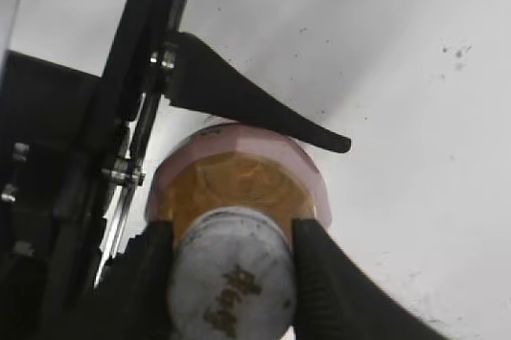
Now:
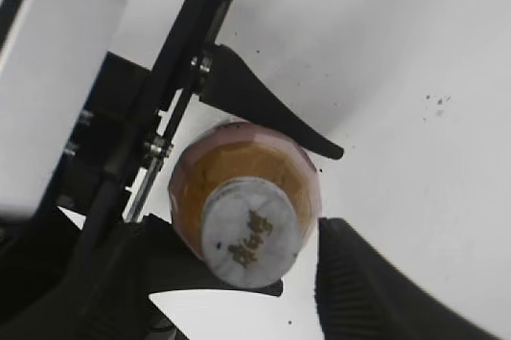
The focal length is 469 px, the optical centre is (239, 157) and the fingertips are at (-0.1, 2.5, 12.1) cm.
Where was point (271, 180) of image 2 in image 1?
[259, 205]
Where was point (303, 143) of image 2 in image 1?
[301, 137]
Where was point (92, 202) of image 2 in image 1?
[53, 248]
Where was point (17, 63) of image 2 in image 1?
out of view
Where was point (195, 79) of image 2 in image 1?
[157, 80]
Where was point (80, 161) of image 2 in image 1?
[23, 206]
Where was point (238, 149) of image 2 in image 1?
[218, 164]
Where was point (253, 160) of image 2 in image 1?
[237, 177]
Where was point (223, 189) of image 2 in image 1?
[198, 229]
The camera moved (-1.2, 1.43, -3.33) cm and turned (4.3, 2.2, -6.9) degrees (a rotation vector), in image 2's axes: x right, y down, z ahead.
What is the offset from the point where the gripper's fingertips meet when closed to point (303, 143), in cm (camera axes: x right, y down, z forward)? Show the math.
In image 1: (301, 137)
Lens distortion: small
Without the rotation = (301, 137) rotated by (-4.3, -2.2, 6.9) degrees = (283, 179)
Parallax in y = 179 - 143 = 36 px
Pixels from centre = 179 - 157 = 22 px
Depth = (focal length * move down - pixels from centre * move ahead) / parallax = (469 * 1.43 - 22 * (-3.33)) / 36 = (670.67 - (-73.26)) / 36 = 743.93 / 36 = 20.7 cm
Right of the camera = (x - centre x) * depth / focal length = (303 - 239) * 20.7 / 469 = 2.8 cm
Down from the camera = (y - centre y) * depth / focal length = (143 - 157) * 20.7 / 469 = -0.6 cm
From the fingertips = (right, down, depth) - fingertips = (2.8, -0.6, 20.7) - (-0.1, 2.5, 12.1) = (2.9, -3.1, 8.6) cm
Between the fingers? no
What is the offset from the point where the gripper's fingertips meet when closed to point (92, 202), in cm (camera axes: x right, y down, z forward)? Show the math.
In image 1: (53, 248)
Lens distortion: small
Without the rotation = (53, 248) rotated by (-4.3, -2.2, 6.9) degrees = (17, 262)
Parallax in x = 17 - 92 = -75 px
Pixels from centre = 17 - 239 = -222 px
Depth = (focal length * move right - pixels from centre * move ahead) / parallax = (469 * (-1.2) - (-222) * (-3.33)) / (-75) = (-562.8 - 739.26) / (-75) = -1302.06 / (-75) = 17.4 cm
Right of the camera = (x - centre x) * depth / focal length = (92 - 239) * 17.4 / 469 = -5.5 cm
Down from the camera = (y - centre y) * depth / focal length = (202 - 157) * 17.4 / 469 = 1.7 cm
From the fingertips = (right, down, depth) - fingertips = (-5.5, 1.7, 17.4) - (-0.1, 2.5, 12.1) = (-5.4, -0.8, 5.3) cm
Between the fingers? no
